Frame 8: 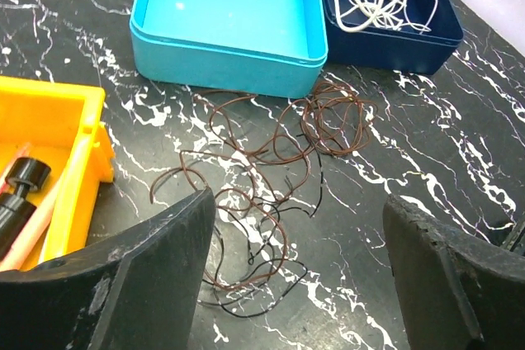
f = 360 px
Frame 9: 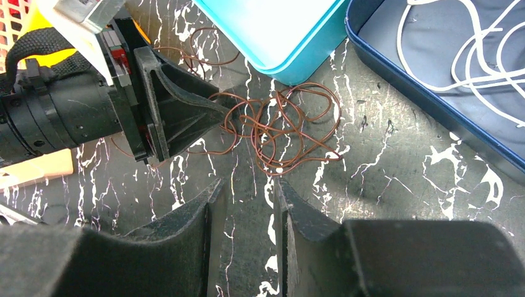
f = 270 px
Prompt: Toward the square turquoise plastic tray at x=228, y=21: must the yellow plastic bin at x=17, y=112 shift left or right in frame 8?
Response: right

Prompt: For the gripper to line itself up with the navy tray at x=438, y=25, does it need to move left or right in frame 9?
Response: right

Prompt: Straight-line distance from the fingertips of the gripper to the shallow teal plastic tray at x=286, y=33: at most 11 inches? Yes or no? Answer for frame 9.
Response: Yes

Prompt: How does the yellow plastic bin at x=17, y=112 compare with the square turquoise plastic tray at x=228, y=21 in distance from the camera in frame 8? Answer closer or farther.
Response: closer

